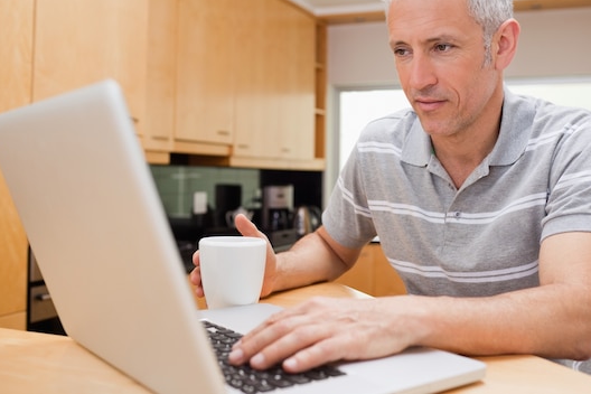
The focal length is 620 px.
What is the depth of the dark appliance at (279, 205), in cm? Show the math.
Edges: (277, 185), (277, 231)
Physical span ≈ 33.4 cm
Span in pixels = 231 - 185 = 46 px
Distance from the camera = focal length × physical span / span in pixels = 620 × 33.4 / 46 = 450.2 cm
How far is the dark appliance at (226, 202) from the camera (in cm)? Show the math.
Edges: (227, 183), (227, 226)
Physical span ≈ 28.8 cm
Span in pixels = 226 - 183 = 43 px
Distance from the camera = focal length × physical span / span in pixels = 620 × 28.8 / 43 = 415.3 cm
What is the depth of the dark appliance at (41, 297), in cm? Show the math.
Edges: (29, 246), (64, 335)
Physical span ≈ 32.7 cm
Span in pixels = √((64 - 29)² + (335 - 246)²) = 96 px
Distance from the camera = focal length × physical span / span in pixels = 620 × 32.7 / 96 = 211.2 cm
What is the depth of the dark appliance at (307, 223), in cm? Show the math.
Edges: (302, 205), (302, 236)
Physical span ≈ 22.4 cm
Span in pixels = 236 - 205 = 31 px
Distance from the camera = focal length × physical span / span in pixels = 620 × 22.4 / 31 = 448.0 cm
